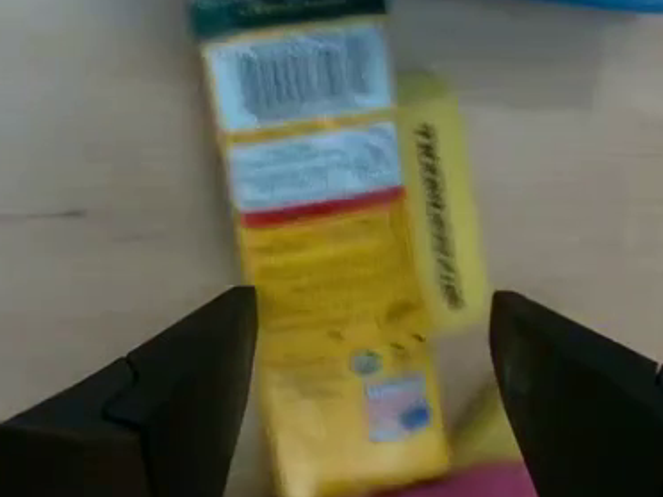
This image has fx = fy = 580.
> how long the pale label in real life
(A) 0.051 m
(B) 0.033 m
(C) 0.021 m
(B) 0.033 m
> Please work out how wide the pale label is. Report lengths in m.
0.013 m
